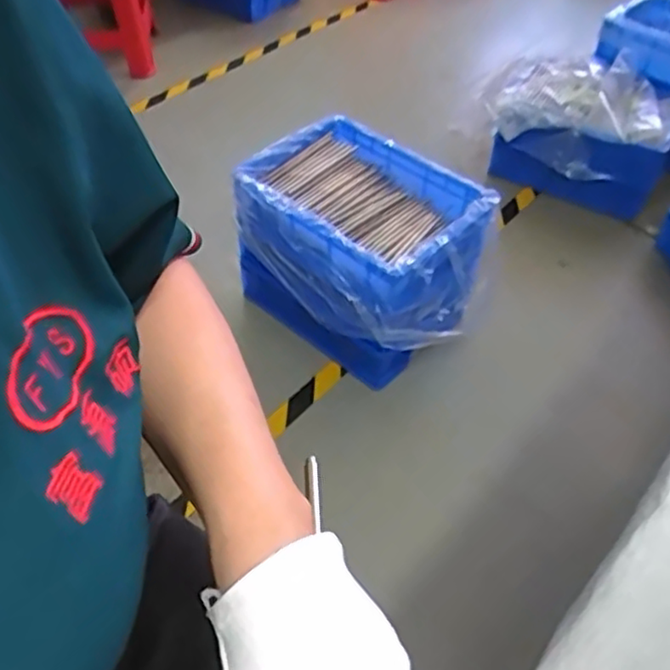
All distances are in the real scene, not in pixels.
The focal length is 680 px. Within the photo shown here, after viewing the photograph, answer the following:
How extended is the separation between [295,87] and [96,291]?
2.144 metres

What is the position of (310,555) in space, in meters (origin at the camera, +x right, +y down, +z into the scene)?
(-0.010, 0.089, 0.273)

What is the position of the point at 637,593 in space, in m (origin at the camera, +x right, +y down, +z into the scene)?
(0.135, 0.116, 0.304)

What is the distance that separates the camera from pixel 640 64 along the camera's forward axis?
1.574m

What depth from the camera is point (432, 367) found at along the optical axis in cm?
168.1

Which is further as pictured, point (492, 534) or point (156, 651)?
point (492, 534)

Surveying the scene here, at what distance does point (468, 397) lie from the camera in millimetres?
1617

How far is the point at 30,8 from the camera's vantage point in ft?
0.704

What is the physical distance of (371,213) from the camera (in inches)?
48.87

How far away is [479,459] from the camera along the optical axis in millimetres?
1584

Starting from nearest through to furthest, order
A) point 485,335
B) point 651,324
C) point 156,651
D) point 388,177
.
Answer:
1. point 156,651
2. point 388,177
3. point 651,324
4. point 485,335

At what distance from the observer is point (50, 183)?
22.1cm

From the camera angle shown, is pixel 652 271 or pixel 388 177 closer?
pixel 388 177

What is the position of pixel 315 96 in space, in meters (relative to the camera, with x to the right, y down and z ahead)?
(-0.066, -0.784, 2.227)

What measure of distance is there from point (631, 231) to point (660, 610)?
1.470 metres

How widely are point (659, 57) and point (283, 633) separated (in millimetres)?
1662

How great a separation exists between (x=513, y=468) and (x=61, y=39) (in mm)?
1449

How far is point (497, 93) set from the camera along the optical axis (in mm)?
1528

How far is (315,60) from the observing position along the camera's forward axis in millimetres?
2237

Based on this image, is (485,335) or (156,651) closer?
(156,651)

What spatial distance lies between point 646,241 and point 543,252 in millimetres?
230

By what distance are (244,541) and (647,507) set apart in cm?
20.3

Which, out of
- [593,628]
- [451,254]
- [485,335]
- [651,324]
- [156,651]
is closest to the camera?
[593,628]
